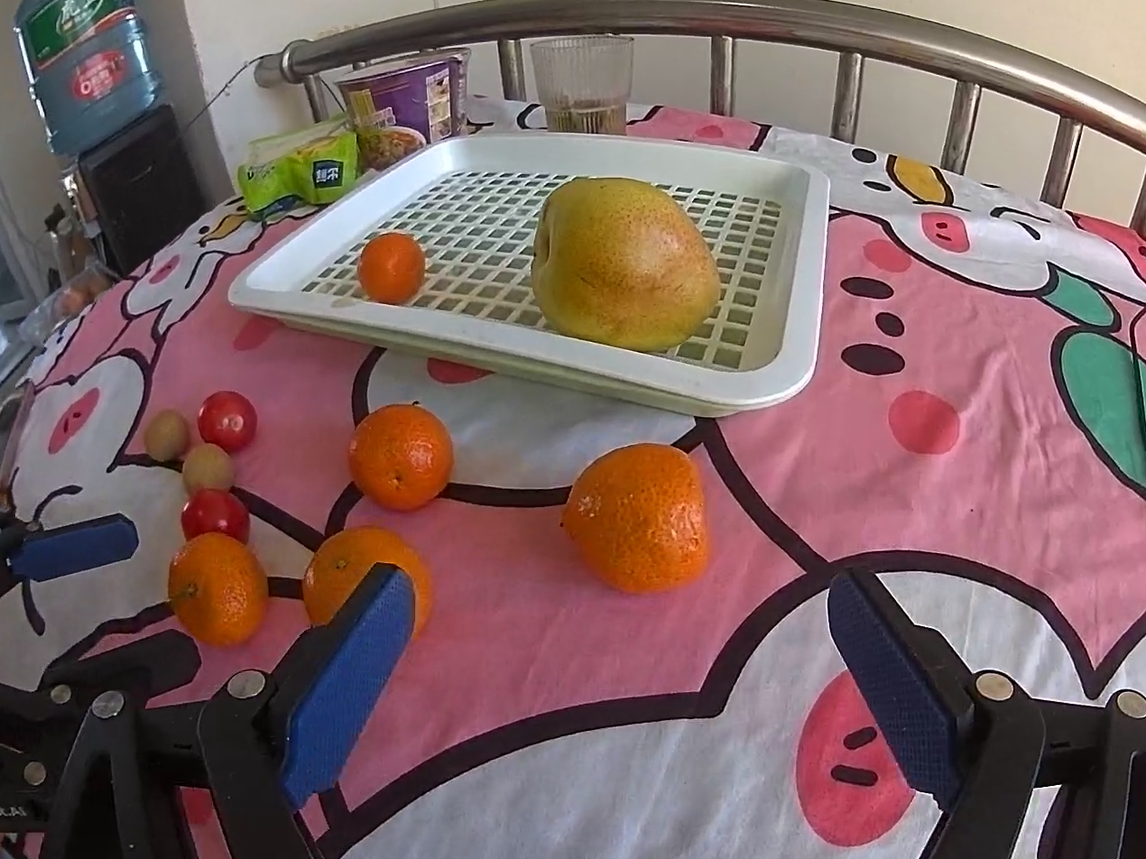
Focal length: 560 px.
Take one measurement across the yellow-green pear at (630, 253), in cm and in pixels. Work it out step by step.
Physical span: about 6.4 cm
Endpoints: (612, 347), (644, 182)
Apparent span = sqrt((644 - 612)^2 + (347 - 182)^2) = 168 px
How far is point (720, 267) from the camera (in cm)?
28.8
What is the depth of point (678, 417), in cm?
22.5
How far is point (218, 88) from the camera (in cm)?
66.2
